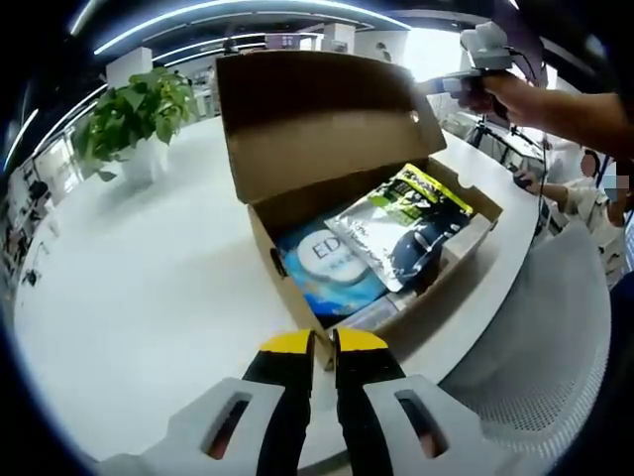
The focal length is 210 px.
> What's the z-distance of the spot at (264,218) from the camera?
Around 21.0 centimeters.
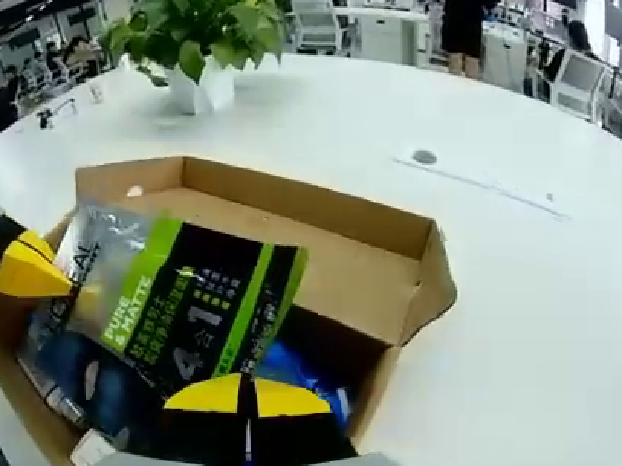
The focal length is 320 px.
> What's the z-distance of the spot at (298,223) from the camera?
Around 32.1 centimeters.
